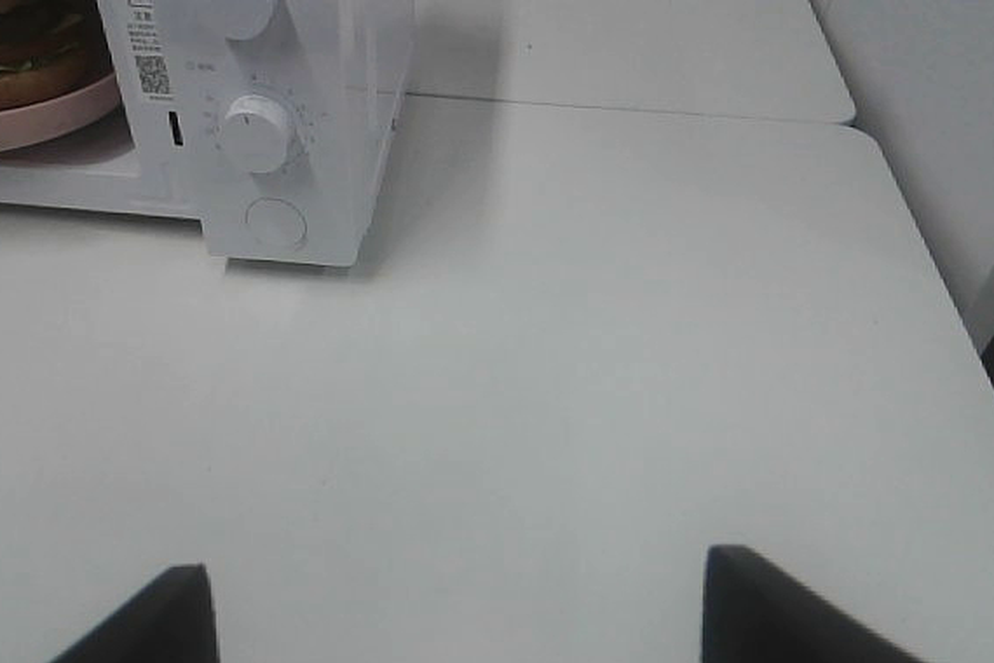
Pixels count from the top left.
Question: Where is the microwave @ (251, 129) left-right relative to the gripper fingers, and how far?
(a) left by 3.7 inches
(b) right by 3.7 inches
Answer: a

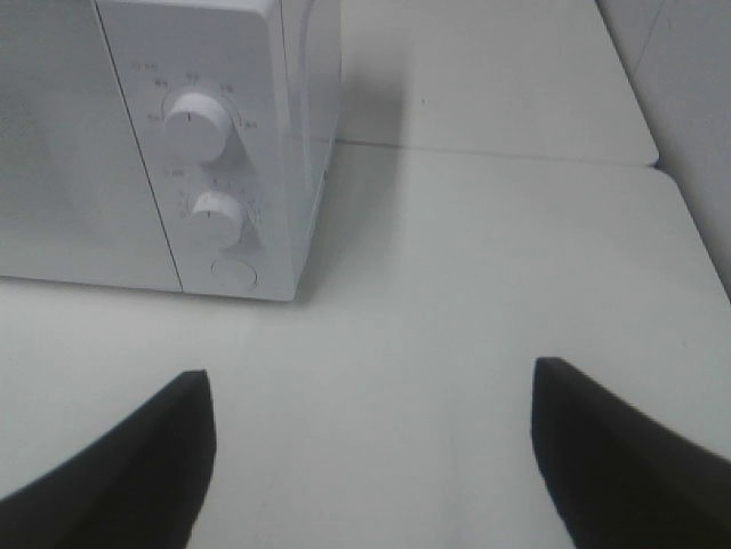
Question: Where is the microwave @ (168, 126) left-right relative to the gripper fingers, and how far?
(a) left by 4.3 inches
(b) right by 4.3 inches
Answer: a

